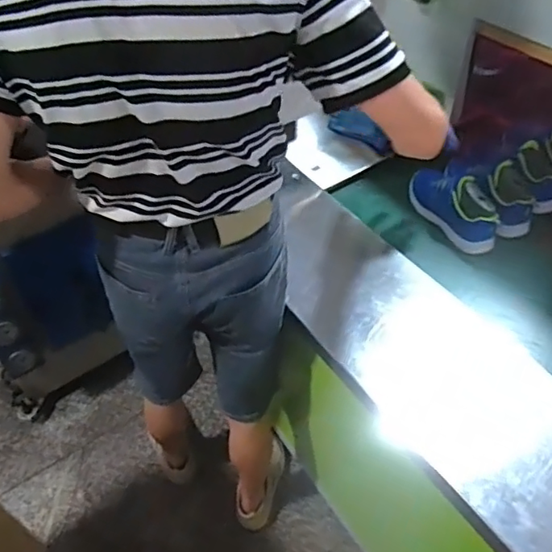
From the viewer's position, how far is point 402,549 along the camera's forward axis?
1.389 m

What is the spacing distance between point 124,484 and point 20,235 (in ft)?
2.456

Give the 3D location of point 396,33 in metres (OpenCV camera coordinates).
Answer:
(0.261, -0.542, 1.260)

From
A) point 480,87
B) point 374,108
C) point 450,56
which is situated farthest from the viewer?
point 480,87

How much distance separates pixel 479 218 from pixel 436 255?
10.8 centimetres

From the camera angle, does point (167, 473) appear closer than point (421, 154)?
No

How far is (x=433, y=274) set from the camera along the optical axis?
1054mm

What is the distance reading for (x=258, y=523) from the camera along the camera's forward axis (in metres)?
1.414

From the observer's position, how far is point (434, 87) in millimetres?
1282

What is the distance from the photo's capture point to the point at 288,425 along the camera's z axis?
1488 millimetres

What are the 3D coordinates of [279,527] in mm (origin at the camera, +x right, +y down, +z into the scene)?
(1, 641, 1424)

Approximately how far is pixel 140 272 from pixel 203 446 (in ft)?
3.063

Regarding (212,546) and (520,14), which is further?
(212,546)

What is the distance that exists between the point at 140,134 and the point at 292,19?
20.4 centimetres

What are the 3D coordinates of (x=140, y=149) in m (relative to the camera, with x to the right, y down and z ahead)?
(-0.157, -0.144, 0.622)

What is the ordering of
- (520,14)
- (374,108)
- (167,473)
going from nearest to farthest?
(374,108) → (520,14) → (167,473)

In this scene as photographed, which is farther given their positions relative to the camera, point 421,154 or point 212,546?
point 212,546

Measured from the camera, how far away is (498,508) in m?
0.751

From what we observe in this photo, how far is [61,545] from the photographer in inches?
55.78

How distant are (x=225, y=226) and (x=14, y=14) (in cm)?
35.2

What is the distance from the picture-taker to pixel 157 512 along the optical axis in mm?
1484

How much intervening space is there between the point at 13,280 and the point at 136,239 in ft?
2.162

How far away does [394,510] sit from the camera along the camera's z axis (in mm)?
1409
